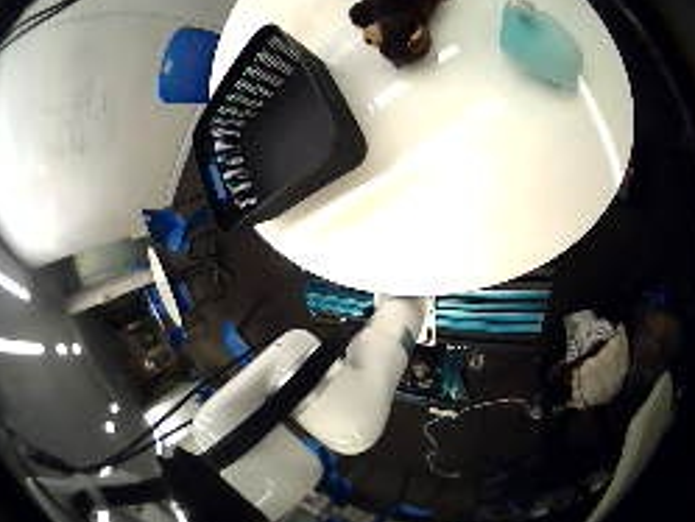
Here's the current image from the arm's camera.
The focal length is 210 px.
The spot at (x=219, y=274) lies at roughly 2503 millimetres from the camera.
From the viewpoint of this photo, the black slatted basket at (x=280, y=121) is 398 millimetres away.
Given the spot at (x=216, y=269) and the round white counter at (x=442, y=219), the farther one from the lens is the spot at (x=216, y=269).
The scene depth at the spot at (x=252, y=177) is 497 millimetres.
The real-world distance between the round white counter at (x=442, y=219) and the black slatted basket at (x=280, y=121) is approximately 397 millimetres.
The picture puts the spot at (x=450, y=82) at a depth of 233 millimetres.
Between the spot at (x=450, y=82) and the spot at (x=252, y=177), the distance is 493 millimetres.
